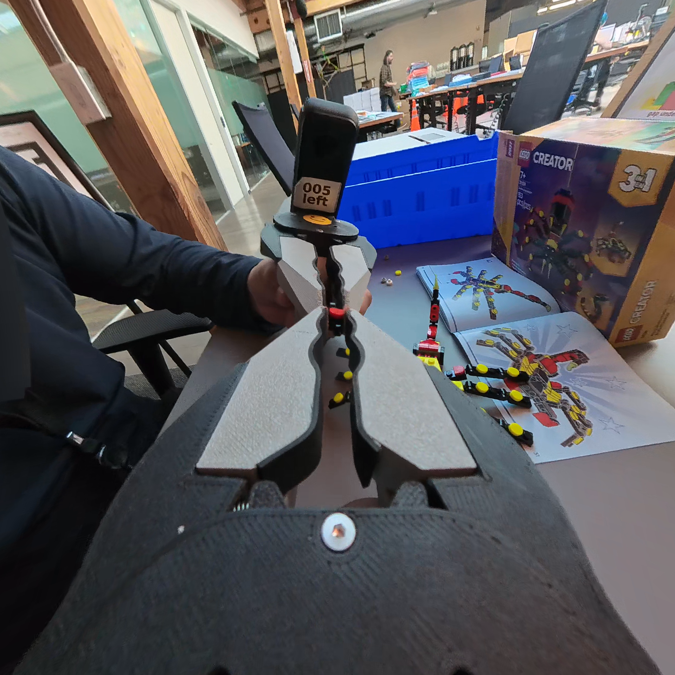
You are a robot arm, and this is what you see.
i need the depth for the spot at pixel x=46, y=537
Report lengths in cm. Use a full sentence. The spot at pixel x=46, y=537 lies at roughly 24.9 centimeters from the camera.
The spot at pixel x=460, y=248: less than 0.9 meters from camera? Yes.
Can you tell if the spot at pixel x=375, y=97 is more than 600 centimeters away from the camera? No.
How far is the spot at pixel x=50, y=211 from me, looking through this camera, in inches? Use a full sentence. The spot at pixel x=50, y=211 is at a depth of 12.3 inches.
